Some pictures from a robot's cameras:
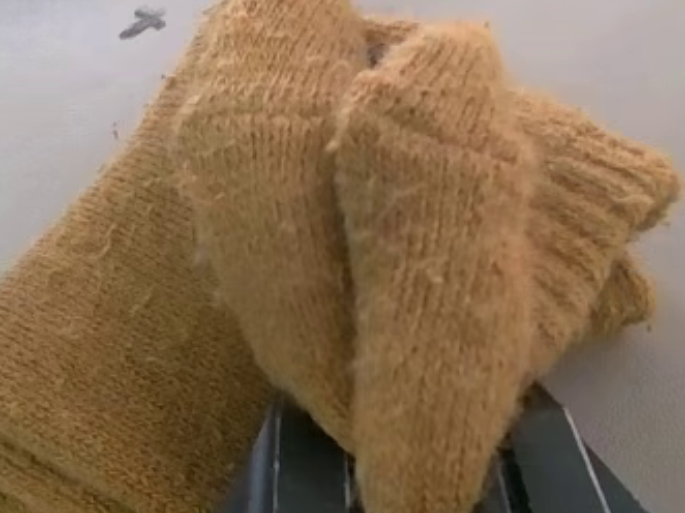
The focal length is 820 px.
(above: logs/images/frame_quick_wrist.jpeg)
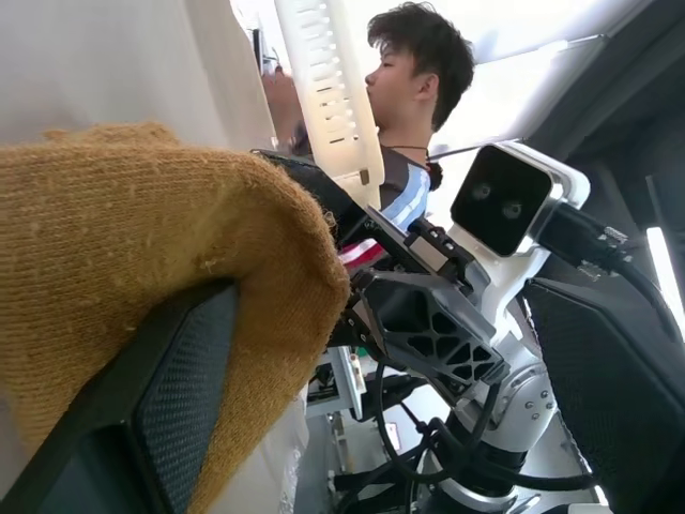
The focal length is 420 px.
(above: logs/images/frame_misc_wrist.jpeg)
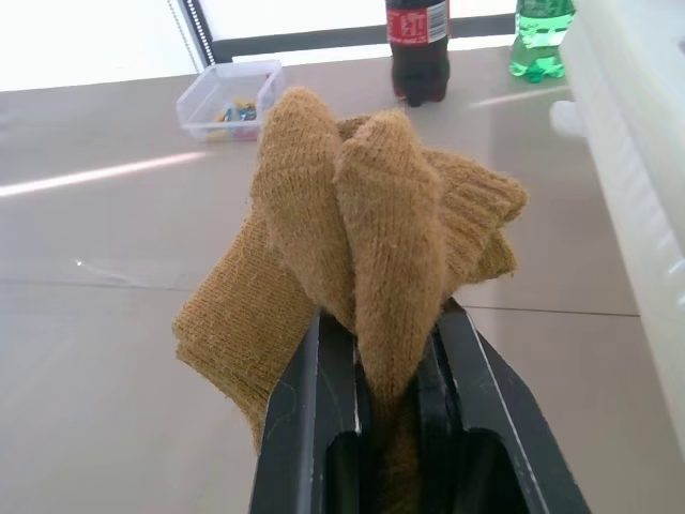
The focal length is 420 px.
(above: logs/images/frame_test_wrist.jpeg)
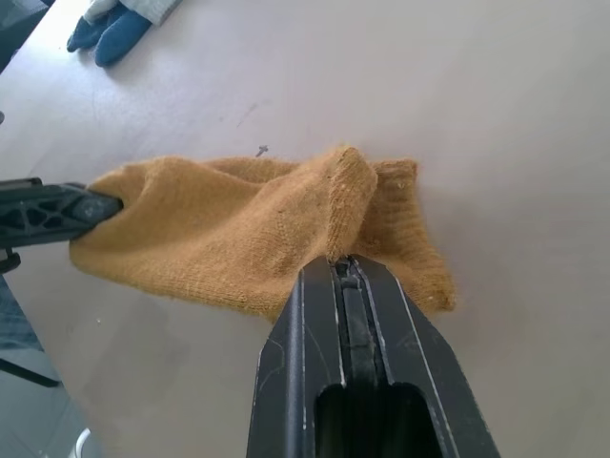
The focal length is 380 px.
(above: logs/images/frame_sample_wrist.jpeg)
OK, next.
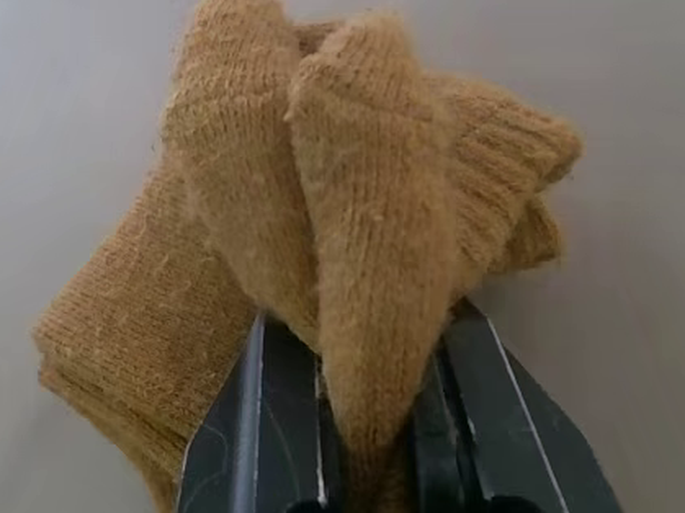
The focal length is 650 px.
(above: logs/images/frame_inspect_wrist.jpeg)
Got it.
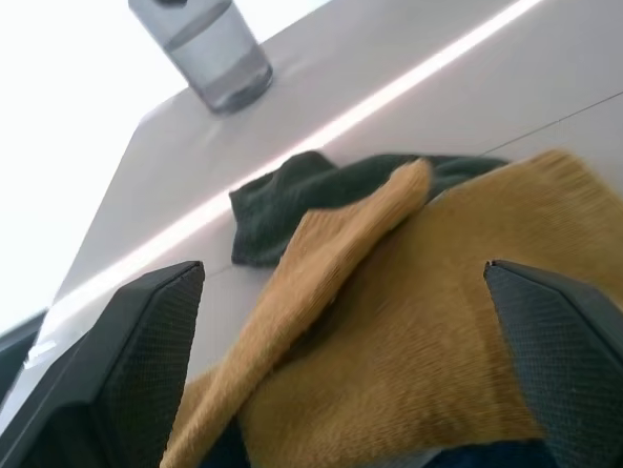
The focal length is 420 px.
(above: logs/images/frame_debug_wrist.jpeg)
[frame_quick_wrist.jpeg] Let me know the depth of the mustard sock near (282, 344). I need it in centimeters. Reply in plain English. The camera is separated from the mustard sock near (282, 344) by 7 centimetres.
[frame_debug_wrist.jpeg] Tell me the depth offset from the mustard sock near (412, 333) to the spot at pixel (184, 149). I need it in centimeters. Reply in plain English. The offset in depth of the spot at pixel (184, 149) relative to the mustard sock near (412, 333) is 33 centimetres.
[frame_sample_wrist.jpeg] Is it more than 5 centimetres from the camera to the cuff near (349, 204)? yes
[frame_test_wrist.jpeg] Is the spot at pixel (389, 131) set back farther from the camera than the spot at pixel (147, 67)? no
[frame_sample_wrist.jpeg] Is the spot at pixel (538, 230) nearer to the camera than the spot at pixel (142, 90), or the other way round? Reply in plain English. Between the spot at pixel (142, 90) and the spot at pixel (538, 230), the one that comes first in depth is the spot at pixel (538, 230).
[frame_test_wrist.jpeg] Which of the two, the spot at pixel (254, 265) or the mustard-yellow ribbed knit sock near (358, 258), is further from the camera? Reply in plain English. Between the spot at pixel (254, 265) and the mustard-yellow ribbed knit sock near (358, 258), the object deeper in the scene is the spot at pixel (254, 265).
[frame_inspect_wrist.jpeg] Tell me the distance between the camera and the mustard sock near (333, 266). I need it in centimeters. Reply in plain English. The mustard sock near (333, 266) lies at roughly 7 centimetres from the camera.
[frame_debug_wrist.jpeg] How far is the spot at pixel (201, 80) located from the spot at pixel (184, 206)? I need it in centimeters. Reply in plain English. Measured in 3D, the distance from the spot at pixel (201, 80) to the spot at pixel (184, 206) is 17 centimetres.
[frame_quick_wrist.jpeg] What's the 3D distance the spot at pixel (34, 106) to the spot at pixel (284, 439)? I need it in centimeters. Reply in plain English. Measured point to point, the spot at pixel (34, 106) and the spot at pixel (284, 439) are 12 centimetres apart.
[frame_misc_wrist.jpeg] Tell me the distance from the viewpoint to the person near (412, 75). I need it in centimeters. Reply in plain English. From the lens, the person near (412, 75) is about 86 centimetres away.
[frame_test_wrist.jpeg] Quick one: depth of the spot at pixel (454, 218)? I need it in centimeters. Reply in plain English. The camera depth at the spot at pixel (454, 218) is 8 centimetres.
